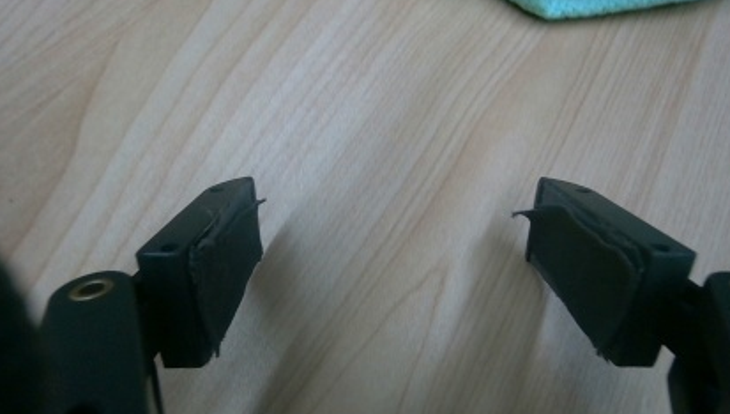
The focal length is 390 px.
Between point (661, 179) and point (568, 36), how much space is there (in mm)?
58

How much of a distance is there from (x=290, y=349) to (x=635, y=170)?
11.3 cm

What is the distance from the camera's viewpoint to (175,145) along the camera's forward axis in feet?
0.394

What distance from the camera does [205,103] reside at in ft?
0.413

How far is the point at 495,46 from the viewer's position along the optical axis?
132 mm

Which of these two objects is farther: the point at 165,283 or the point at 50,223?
the point at 50,223

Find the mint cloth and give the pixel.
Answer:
(601, 4)

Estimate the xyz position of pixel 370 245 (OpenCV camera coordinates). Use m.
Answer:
(0.001, 0.011, 0.108)

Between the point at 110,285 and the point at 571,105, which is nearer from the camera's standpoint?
the point at 110,285

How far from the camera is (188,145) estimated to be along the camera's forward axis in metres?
0.120

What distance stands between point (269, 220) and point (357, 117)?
43mm

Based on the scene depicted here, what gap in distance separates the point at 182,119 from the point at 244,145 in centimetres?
2.4

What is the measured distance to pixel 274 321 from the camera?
10.1 centimetres

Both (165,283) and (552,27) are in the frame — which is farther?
(552,27)

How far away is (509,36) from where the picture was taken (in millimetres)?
134

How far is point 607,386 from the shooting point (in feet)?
0.309

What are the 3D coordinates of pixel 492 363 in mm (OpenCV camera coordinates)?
(32, 40, 97)

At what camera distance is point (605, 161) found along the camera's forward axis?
0.382ft
